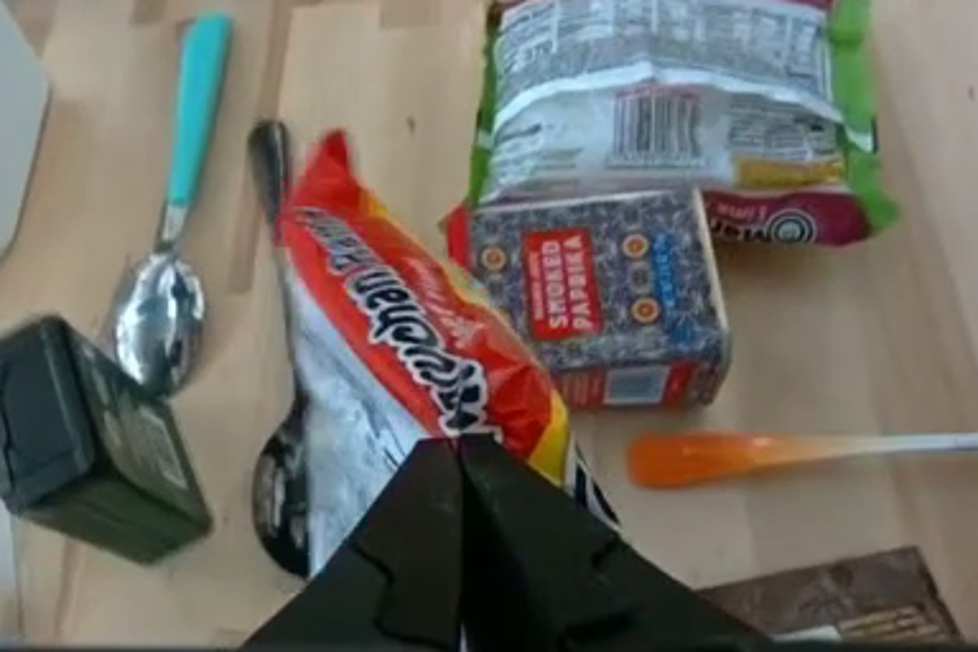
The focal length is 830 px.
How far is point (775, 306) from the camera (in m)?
0.289
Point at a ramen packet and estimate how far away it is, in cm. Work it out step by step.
Position in the image: (663, 85)
Endpoints: (482, 106), (874, 115)
Span in pixels = sqrt((874 - 482)^2 + (115 - 106)^2) = 392 px
True span: about 13.8 cm
Distance from the camera = focal length * true span / span in pixels = 830 * 13.8 / 392 = 29.2 cm
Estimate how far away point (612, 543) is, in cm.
7.4
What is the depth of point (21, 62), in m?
0.381
